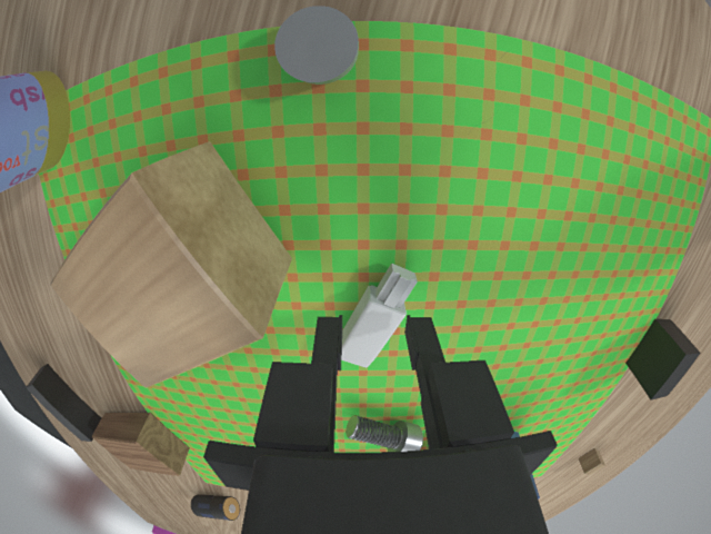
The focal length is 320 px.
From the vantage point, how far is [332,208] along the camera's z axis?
0.406 ft

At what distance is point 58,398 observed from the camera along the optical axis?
19.2 cm

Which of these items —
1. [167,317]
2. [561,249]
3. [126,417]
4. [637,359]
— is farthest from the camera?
[126,417]

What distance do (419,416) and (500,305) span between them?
0.098 meters

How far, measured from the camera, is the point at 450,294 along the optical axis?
0.471 feet

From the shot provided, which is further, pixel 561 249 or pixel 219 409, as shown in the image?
pixel 219 409

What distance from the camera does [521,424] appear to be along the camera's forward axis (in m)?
0.206

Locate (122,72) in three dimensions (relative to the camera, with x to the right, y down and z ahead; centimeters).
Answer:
(-9.9, -8.2, 9.1)

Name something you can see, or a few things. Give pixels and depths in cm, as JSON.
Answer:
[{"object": "cube", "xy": [591, 462], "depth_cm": 24.6}, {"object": "plug", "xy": [377, 316], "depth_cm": 13.3}, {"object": "block", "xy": [174, 268], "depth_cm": 7.8}, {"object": "cap", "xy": [317, 45], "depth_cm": 8.2}, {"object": "bolt", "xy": [386, 434], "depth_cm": 17.7}]

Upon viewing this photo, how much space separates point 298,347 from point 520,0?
19.0cm

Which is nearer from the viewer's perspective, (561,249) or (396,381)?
(561,249)

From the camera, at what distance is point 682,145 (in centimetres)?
9.7

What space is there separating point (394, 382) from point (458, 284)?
0.236ft

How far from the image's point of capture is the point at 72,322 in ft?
0.538

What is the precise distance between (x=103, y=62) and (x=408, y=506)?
18.6 centimetres

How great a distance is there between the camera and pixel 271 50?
9.3 cm

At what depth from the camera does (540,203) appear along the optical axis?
0.120 meters

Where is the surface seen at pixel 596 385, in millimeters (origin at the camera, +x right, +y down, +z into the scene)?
(189, 93, 187)
